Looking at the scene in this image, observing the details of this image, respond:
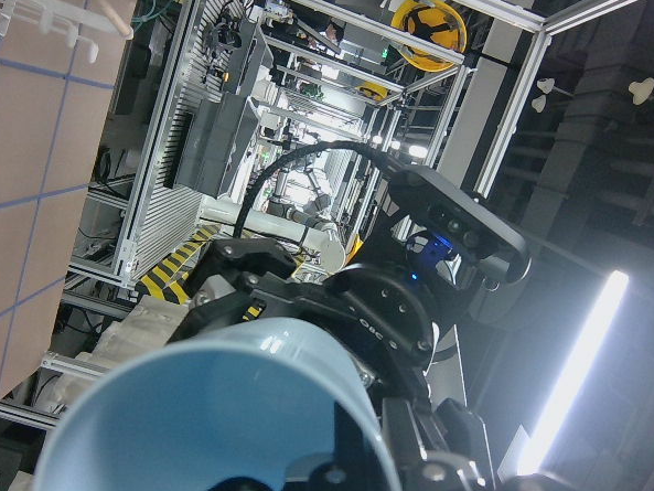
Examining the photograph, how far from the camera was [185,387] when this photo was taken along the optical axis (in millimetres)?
167

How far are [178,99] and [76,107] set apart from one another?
0.84 meters

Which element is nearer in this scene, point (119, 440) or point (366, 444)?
point (366, 444)

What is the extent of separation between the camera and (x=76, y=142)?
110.4 cm

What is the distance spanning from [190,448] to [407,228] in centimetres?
18.0

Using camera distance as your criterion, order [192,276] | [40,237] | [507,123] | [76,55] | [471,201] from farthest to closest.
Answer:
[507,123], [40,237], [76,55], [471,201], [192,276]

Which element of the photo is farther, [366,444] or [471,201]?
[471,201]

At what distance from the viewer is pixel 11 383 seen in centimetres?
118.0

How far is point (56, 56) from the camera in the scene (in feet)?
2.98

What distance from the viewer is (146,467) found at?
0.15 meters

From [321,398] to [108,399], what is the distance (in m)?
0.07

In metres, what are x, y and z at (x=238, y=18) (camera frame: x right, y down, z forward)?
(-0.381, -0.982, 2.216)

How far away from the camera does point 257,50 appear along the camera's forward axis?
234.6cm

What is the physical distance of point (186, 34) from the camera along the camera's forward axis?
1741 mm

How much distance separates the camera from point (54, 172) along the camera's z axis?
105.0cm

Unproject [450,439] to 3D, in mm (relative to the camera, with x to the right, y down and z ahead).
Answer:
(31, 49, 130)

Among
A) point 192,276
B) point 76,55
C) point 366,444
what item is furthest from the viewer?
point 76,55

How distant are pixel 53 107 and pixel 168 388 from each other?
3.178ft

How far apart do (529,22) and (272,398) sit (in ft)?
4.03

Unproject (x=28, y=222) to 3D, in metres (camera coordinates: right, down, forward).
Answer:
(-0.586, -0.045, 1.009)

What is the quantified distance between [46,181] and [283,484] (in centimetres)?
108.8

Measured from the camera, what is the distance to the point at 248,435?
0.601 feet

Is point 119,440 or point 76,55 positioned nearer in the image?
point 119,440
